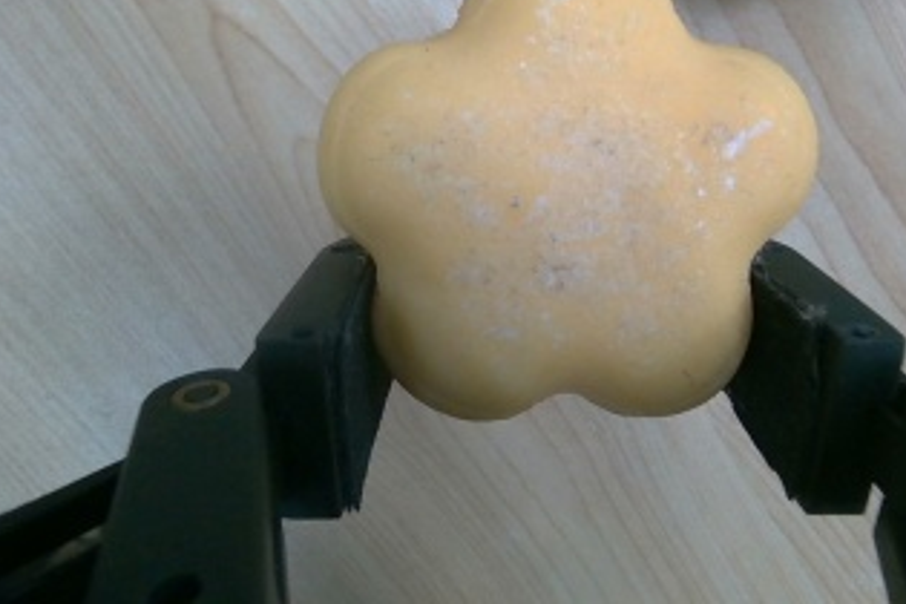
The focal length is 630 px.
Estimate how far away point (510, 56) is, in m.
0.060
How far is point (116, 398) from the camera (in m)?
0.142
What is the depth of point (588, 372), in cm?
6.9
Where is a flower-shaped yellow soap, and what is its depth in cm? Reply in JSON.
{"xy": [570, 151], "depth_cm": 6.2}
